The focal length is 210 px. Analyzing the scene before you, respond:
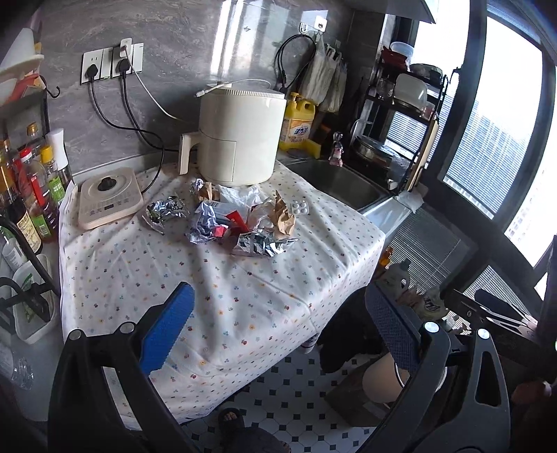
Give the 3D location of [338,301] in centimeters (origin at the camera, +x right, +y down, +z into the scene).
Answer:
(13.5, 17.5, 44.7)

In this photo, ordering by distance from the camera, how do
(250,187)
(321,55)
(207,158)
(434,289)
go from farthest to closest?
(434,289) → (321,55) → (250,187) → (207,158)

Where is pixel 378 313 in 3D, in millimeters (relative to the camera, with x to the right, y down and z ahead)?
(50, 44, 91)

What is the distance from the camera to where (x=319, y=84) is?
2.335 feet

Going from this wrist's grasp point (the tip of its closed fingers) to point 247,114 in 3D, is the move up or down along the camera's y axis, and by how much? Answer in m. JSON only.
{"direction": "up", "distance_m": 0.277}

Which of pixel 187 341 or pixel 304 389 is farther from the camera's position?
pixel 304 389

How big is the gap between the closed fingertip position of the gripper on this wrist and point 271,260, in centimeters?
26.0

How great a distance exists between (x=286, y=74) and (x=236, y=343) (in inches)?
33.37

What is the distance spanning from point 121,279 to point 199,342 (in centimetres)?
17.4

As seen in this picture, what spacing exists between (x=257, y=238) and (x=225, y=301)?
0.122 m

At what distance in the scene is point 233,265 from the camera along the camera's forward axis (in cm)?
36.3

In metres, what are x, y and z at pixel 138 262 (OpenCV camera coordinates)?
(-0.248, 0.070, 0.318)

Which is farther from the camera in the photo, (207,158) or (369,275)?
(369,275)

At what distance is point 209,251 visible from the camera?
36.8 centimetres

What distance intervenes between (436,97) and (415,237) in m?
0.699

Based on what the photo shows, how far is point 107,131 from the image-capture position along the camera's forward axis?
41.2 cm

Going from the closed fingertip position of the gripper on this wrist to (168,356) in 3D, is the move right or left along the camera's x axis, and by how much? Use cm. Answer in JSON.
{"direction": "left", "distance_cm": 14.5}

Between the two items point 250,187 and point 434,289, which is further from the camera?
point 434,289

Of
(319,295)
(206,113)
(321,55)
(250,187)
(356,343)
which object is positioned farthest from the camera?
(356,343)

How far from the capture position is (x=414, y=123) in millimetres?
800

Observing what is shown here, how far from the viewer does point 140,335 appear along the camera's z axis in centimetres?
6.2

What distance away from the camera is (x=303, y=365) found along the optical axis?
3.359ft

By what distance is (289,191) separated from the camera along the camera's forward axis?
0.577 meters

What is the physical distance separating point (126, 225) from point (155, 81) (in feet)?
1.319

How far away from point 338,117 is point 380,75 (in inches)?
11.88

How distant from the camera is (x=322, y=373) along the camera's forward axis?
993mm

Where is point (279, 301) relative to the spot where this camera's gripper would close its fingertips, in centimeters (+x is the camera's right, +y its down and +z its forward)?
(0.2, 8.9, 19.5)
